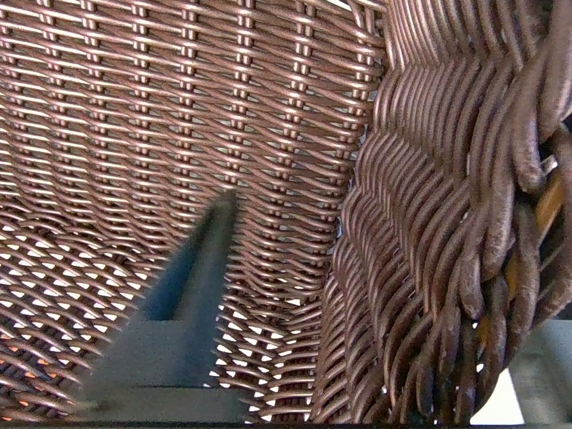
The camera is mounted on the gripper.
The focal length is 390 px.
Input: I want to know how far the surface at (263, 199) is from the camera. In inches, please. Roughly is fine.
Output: It's 9 inches away.
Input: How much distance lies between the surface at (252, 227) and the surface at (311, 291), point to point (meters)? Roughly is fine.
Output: Looks like 0.05 meters.
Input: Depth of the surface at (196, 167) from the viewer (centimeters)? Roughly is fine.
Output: Depth: 22 centimeters.
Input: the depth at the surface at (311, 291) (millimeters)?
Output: I'd say 236 millimeters.
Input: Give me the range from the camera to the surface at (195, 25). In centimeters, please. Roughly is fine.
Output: It's about 19 centimeters away.
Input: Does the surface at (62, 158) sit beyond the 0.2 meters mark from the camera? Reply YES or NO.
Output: YES
